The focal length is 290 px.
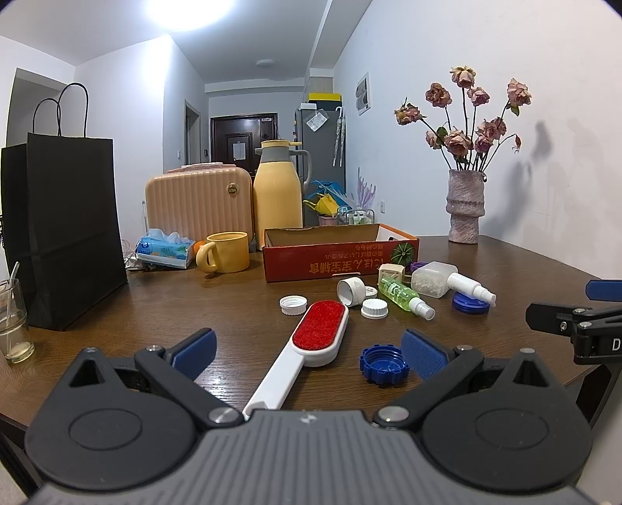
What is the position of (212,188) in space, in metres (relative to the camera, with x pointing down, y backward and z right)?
(-0.191, -0.733, -0.262)

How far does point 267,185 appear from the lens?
2.514 ft

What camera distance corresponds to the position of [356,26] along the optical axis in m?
2.203

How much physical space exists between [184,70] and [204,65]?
481 millimetres

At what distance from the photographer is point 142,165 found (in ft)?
8.372

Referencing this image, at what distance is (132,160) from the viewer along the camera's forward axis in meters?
2.519

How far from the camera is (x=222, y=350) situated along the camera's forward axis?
0.337m

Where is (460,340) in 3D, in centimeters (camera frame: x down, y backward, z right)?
(10.5, -33.3, 19.7)

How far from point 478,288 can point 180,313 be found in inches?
18.65

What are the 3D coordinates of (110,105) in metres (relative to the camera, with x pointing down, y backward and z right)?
(-1.696, -2.302, -2.191)

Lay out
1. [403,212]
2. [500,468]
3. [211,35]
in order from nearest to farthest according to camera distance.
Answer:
[500,468] < [403,212] < [211,35]

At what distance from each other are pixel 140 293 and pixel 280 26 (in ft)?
10.930

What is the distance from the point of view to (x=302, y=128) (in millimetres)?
3136

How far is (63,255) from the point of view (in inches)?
14.08

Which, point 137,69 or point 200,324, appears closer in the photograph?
point 200,324

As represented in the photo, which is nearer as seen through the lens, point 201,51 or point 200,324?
point 200,324

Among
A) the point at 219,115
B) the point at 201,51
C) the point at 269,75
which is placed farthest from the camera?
the point at 219,115

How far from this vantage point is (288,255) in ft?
1.817

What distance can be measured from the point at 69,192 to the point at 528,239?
1.229 m

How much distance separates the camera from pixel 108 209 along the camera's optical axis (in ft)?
1.633

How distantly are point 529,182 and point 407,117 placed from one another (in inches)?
19.33

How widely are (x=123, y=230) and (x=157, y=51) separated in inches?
80.04

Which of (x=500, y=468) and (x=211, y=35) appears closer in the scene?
(x=500, y=468)
